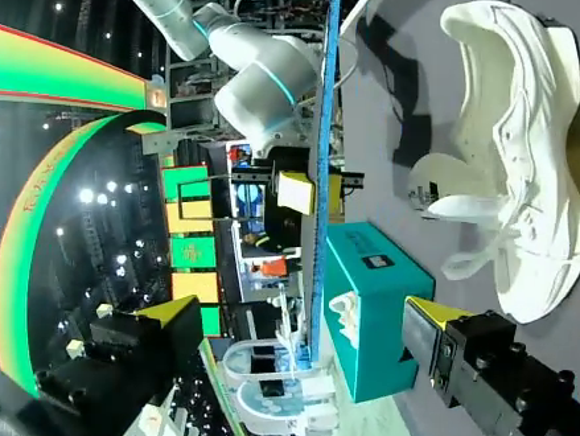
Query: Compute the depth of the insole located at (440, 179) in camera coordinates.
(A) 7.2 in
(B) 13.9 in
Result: A
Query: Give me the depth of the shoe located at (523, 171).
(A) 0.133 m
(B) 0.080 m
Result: A
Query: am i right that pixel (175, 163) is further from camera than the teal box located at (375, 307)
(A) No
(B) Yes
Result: B
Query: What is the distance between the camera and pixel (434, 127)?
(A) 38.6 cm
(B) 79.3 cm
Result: A
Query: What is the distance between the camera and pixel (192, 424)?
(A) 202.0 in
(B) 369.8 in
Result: A
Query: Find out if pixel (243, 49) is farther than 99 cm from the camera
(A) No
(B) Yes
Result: A
